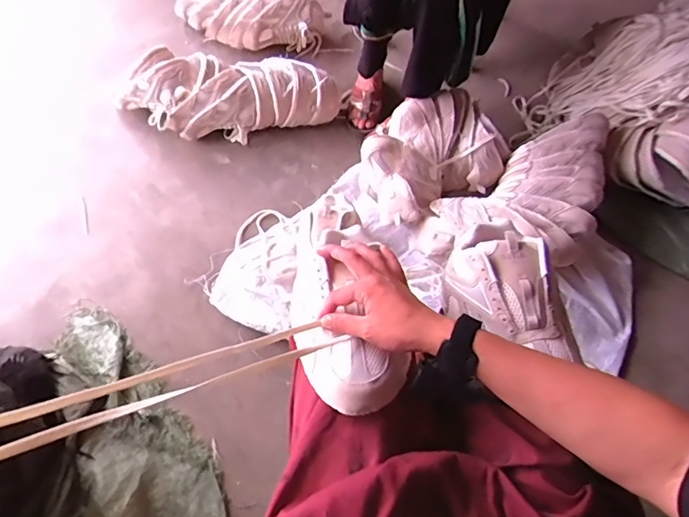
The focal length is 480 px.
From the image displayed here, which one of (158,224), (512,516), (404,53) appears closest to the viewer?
(512,516)

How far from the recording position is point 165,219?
120.1cm

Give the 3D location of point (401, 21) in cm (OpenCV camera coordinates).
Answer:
(12.5, -51.7, 104.9)

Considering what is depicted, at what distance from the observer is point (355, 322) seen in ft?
1.697

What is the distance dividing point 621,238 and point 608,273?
0.622ft

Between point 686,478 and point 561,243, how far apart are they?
0.615m

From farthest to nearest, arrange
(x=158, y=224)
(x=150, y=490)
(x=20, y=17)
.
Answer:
(x=20, y=17) → (x=158, y=224) → (x=150, y=490)

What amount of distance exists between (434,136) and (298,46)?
0.582 meters

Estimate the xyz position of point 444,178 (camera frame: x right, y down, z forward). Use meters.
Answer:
(0.236, -0.188, 1.136)

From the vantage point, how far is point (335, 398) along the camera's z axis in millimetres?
505

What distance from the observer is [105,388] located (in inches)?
15.72

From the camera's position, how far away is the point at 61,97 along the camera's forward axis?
1.439 m

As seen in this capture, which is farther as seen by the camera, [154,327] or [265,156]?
[265,156]

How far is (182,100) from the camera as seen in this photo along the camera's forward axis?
1.226 m

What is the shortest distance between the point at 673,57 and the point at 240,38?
1073 mm

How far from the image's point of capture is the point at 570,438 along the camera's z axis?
0.420m

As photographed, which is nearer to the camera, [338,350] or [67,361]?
[338,350]

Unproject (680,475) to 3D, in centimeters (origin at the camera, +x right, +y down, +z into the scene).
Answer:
(25.5, 16.5, 36.5)

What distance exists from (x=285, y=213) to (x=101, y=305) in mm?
470

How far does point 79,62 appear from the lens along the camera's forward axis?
153.5cm

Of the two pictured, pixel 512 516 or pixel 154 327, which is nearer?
pixel 512 516

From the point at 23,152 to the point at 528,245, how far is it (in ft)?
4.406

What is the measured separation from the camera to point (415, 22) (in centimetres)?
101.7
